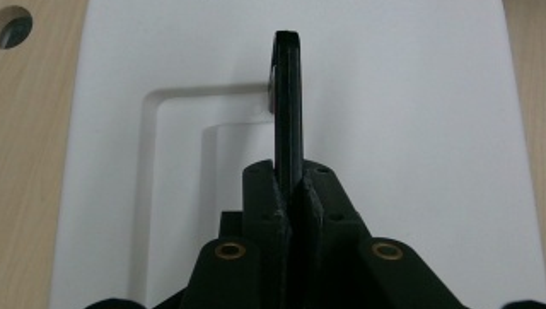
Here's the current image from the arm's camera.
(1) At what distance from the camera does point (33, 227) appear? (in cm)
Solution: About 30.9 cm from the camera.
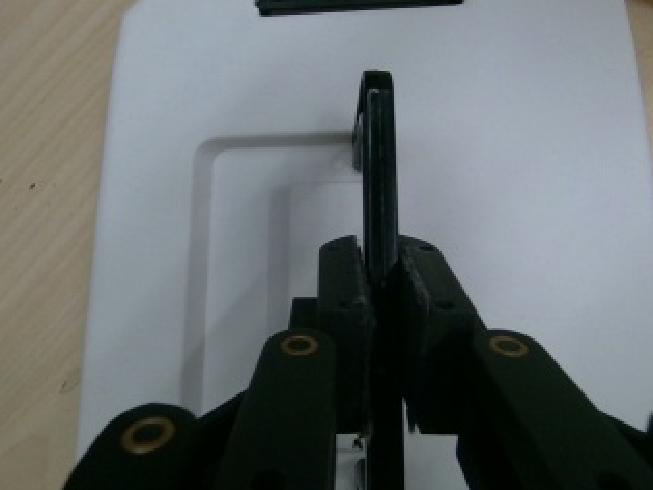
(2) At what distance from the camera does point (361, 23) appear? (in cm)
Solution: About 15.0 cm from the camera.
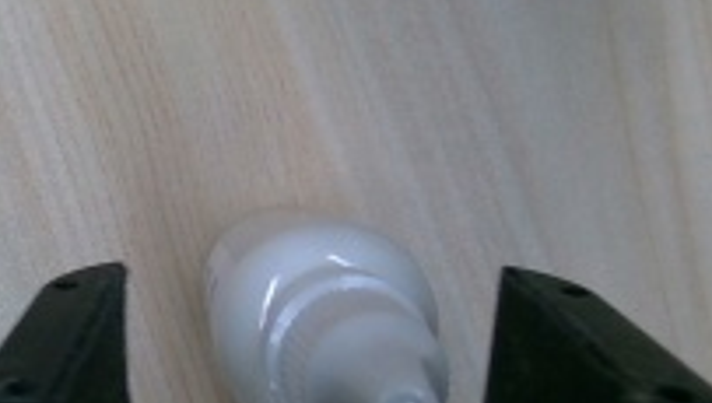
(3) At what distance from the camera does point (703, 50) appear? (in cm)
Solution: About 17.7 cm from the camera.
